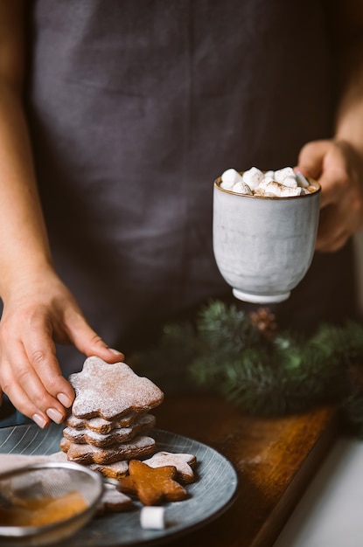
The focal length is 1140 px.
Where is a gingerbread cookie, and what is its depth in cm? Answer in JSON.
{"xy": [108, 452], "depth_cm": 88.0}
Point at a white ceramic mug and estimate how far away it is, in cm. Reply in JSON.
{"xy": [264, 241], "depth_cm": 90.2}
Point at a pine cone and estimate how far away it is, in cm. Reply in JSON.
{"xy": [264, 322], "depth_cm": 114.1}
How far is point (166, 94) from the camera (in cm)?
109.3
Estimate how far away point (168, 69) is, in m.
1.085
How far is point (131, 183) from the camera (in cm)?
112.3
